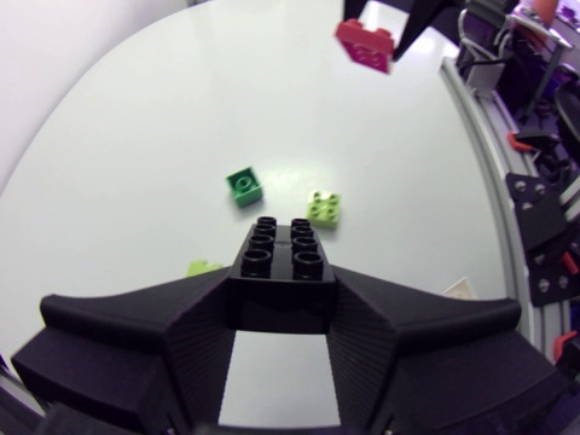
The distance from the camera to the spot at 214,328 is 0.07 meters.
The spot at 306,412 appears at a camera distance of 0.19 meters.
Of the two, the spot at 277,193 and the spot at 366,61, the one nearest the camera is the spot at 366,61.
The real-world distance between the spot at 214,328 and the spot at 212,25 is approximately 0.72 meters.
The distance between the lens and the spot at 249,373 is 0.21 meters.
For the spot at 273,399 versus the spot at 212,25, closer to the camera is the spot at 273,399.
